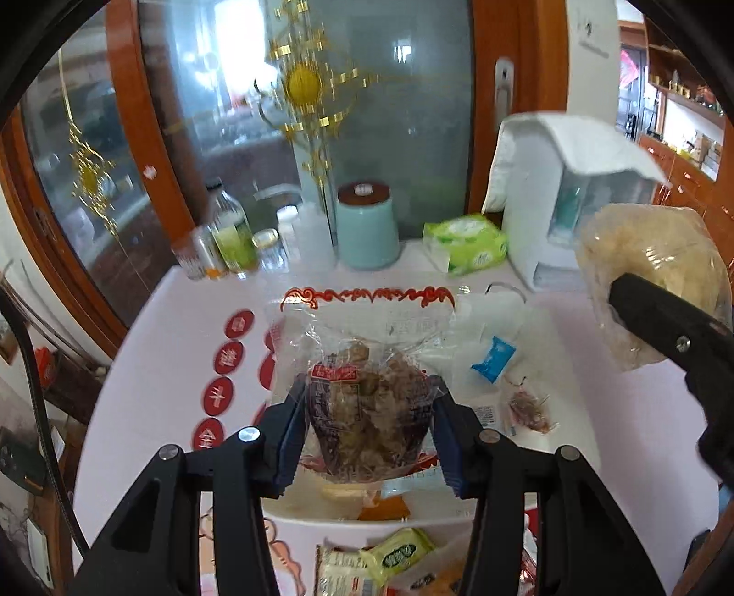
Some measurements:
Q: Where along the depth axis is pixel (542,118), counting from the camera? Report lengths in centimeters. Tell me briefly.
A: Along the camera's viewing axis, pixel (542,118) is 24.4 cm out.
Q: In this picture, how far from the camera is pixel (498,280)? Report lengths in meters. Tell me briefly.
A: Pixel (498,280) lies at roughly 0.458 m from the camera.
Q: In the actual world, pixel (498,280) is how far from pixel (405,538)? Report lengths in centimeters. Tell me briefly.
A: The distance of pixel (498,280) from pixel (405,538) is about 42.1 cm.
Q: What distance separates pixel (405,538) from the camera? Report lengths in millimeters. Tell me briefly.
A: Along the camera's viewing axis, pixel (405,538) is 206 mm out.
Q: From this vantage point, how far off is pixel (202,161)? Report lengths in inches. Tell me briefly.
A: The range from the camera to pixel (202,161) is 17.4 in.
